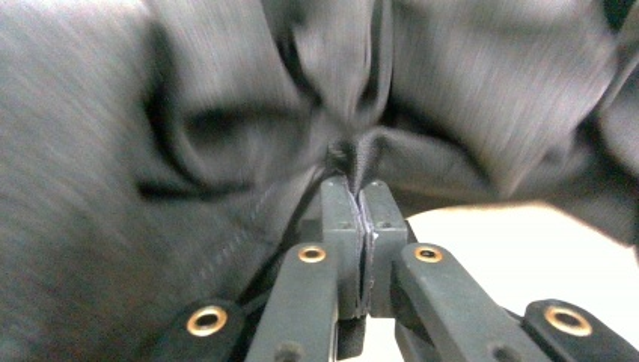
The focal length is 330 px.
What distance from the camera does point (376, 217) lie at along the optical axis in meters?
0.08

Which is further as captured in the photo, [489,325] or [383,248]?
[383,248]

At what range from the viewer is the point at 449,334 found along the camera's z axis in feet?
0.17

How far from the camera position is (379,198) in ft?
0.31

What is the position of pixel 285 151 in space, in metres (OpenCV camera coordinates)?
(-0.012, -0.011, 0.120)

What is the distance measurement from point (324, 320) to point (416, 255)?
0.087ft

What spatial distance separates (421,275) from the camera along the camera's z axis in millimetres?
63

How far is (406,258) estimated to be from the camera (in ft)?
0.22

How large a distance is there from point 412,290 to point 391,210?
0.03m

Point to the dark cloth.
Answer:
(362, 162)

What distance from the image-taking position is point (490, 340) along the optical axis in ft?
0.16

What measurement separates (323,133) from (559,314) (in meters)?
0.09

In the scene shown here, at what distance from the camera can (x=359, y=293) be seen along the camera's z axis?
81mm

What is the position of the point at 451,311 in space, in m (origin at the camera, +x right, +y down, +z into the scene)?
(0.022, 0.022, 0.055)

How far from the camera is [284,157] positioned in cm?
11.9

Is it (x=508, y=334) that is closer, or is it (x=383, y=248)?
(x=508, y=334)
